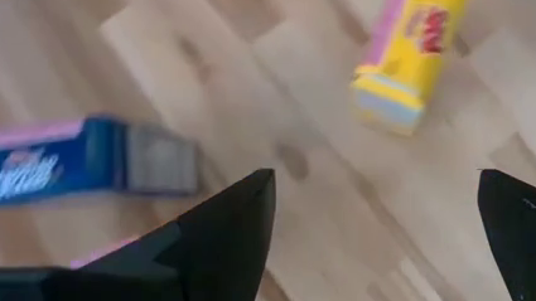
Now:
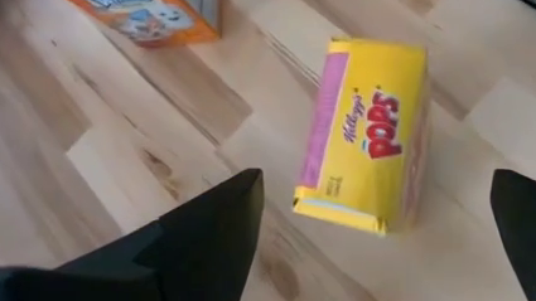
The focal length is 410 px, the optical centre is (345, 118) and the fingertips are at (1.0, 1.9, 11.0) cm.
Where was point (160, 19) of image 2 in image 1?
out of view
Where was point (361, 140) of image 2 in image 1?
[417, 38]
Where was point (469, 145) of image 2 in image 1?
[467, 77]
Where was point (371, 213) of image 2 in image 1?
[414, 91]
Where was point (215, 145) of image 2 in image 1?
[246, 42]
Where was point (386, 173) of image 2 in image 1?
[430, 64]
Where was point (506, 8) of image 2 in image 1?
out of view
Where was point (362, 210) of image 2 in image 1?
[409, 88]
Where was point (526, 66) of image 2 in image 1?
[523, 22]
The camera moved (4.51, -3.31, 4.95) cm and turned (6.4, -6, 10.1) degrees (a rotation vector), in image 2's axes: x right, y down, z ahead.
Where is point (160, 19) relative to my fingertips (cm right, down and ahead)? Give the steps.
Match in image 1: out of view, so can't triangulate
Depth ≈ 29.9 cm
Right of the camera = (x − centre x) × depth / focal length = (160 − 345) × 29.9 / 410 = -13.5 cm
Down from the camera = (y − centre y) × depth / focal length = (19 − 118) × 29.9 / 410 = -7.2 cm
From the fingertips = (right, down, depth) − fingertips = (-13.5, -7.2, 29.9) − (1.0, 1.9, 11.0) = (-14.5, -9.1, 18.9) cm
Would the fingertips close on that exact spot? no
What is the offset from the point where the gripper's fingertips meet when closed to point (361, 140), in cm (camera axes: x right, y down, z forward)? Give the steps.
Match in image 1: (417, 38)
Lens distortion: small
With the camera's turn undone = (417, 38) rotated by (-6.4, 6, -10.1) degrees = (449, 68)
Shift in x = 449 − 361 = 88 px
Pixels from centre = 449 − 345 = 104 px
Depth = (focal length × move right − pixels from centre × move ahead) / shift = (410 × 4.51 − 104 × 4.95) / 88 = (1849.1 − 514.8) / 88 = 1334.3 / 88 = 15.2 cm
Right of the camera = (x − centre x) × depth / focal length = (361 − 345) × 15.2 / 410 = 0.6 cm
Down from the camera = (y − centre y) × depth / focal length = (140 − 118) × 15.2 / 410 = 0.8 cm
From the fingertips = (right, down, depth) − fingertips = (0.6, 0.8, 15.2) − (1.0, 1.9, 11.0) = (-0.4, -1.1, 4.2) cm
Would the fingertips close on that exact spot? no
